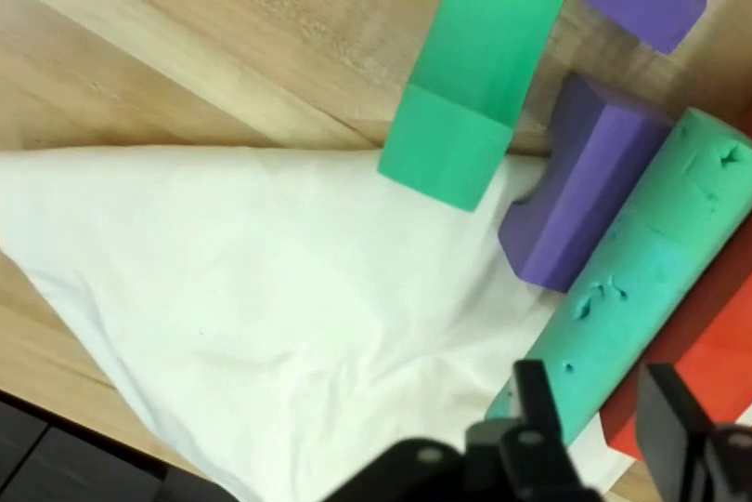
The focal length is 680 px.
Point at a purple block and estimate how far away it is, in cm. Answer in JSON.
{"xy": [607, 131], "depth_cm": 24.1}
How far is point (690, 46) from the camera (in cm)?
26.5
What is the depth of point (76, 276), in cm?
32.6
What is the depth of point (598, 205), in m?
0.255
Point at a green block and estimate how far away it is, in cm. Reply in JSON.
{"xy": [459, 110], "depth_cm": 21.7}
